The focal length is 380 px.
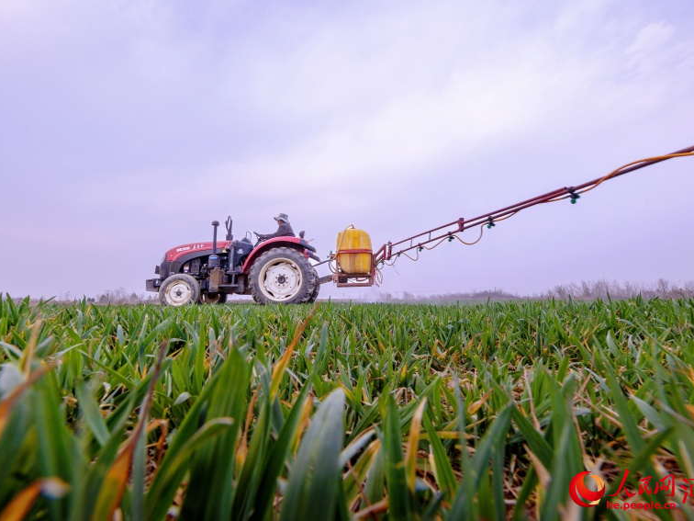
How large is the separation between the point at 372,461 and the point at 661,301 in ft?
9.90

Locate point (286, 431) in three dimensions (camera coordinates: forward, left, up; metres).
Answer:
(0.41, 0.06, -0.18)

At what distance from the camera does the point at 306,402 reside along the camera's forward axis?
1.52 feet

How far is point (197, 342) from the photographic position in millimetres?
1091

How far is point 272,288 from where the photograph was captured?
6648 mm

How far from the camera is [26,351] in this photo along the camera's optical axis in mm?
651

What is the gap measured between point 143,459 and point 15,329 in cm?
124

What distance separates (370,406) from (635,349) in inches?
43.5

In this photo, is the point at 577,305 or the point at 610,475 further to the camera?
the point at 577,305

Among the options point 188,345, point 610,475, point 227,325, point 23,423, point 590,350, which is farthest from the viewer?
point 227,325

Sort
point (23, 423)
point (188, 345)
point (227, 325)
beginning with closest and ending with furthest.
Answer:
point (23, 423), point (188, 345), point (227, 325)

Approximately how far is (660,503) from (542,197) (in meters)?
3.55

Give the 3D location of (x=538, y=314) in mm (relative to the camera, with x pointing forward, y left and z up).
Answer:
(2232, -1126, -320)

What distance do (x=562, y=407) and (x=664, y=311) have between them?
216 cm

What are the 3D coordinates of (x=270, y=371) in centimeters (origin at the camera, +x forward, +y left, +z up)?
(78, 16, -23)

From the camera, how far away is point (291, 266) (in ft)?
22.1

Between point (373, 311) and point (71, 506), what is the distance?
2.54 meters

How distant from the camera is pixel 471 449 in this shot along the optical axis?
2.28 ft

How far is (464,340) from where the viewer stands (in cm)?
173

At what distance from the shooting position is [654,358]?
0.74 m

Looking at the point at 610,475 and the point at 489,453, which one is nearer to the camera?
the point at 489,453

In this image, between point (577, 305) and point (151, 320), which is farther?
point (577, 305)

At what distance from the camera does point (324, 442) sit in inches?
14.2
